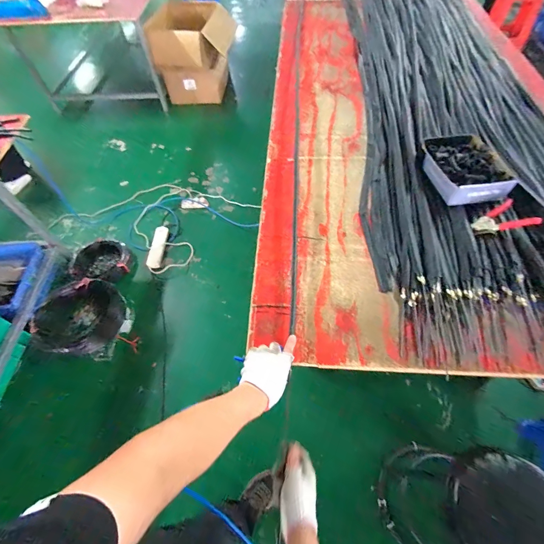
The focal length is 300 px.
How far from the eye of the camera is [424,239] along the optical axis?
849mm

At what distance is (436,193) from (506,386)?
1165mm

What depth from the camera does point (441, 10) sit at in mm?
1690

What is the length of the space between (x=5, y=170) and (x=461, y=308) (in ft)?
9.066

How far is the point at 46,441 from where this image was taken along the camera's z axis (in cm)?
132.6

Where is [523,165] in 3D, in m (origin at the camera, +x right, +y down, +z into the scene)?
(0.841, -0.357, 0.994)

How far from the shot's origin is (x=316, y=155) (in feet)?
3.660

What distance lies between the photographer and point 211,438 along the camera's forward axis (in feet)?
1.452

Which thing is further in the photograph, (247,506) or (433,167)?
(247,506)

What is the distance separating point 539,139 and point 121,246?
2065 millimetres

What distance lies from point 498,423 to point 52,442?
6.849 feet

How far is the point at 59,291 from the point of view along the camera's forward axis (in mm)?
1560

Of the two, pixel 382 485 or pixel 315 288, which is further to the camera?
pixel 382 485

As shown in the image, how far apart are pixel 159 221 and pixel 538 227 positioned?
1839mm

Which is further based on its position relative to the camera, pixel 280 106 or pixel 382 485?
pixel 280 106

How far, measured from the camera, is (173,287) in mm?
1716

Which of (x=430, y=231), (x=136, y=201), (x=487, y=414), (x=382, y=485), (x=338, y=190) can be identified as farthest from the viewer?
(x=136, y=201)

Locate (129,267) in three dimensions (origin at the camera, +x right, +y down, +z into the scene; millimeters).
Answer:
(-827, -25, 1717)

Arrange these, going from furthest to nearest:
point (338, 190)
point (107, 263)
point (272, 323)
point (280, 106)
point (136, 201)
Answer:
point (136, 201) > point (107, 263) > point (280, 106) > point (338, 190) > point (272, 323)

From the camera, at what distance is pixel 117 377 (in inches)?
57.82

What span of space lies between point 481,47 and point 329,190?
1.248 m

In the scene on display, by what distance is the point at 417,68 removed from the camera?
139.2 centimetres

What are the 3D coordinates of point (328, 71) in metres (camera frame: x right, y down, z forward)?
(0.278, -0.979, 1.453)
